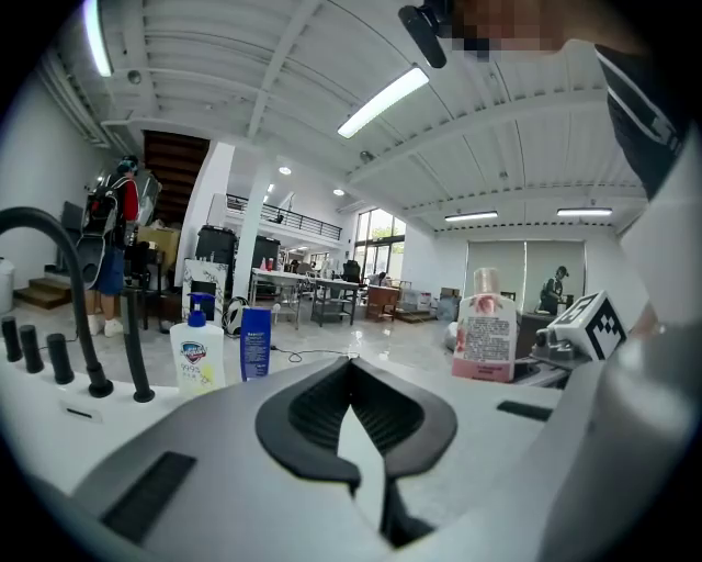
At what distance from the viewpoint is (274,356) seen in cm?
147.2

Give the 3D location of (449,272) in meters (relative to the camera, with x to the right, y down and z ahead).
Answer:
(3.182, -0.182, 4.911)

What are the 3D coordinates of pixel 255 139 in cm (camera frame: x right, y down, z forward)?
(-143.6, -207.6, 183.7)

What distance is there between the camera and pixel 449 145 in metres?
1.758

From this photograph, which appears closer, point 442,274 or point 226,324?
point 226,324

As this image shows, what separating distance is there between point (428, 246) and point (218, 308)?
581.4 centimetres

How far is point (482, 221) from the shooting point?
381.7 centimetres

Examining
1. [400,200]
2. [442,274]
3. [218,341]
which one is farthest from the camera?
[442,274]

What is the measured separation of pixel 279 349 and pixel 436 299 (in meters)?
4.991

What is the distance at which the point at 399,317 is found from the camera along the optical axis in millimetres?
4012

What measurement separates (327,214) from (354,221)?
1.042 metres

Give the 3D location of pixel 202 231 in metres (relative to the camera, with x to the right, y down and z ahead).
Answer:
(-2.111, -0.673, 1.838)

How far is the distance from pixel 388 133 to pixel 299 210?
4.960m

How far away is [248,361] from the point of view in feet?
0.811

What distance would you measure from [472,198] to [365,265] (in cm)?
363.9

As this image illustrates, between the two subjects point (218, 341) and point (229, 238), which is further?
point (229, 238)

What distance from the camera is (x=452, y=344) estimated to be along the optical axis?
2.118 meters

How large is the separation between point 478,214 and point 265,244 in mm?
4167

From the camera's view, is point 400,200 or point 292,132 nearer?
point 292,132

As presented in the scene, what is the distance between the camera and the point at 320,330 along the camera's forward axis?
2.444 m

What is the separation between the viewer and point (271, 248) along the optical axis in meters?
2.505

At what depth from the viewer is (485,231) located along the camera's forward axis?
4.146 meters

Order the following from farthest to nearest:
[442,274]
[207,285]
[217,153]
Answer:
[442,274], [217,153], [207,285]
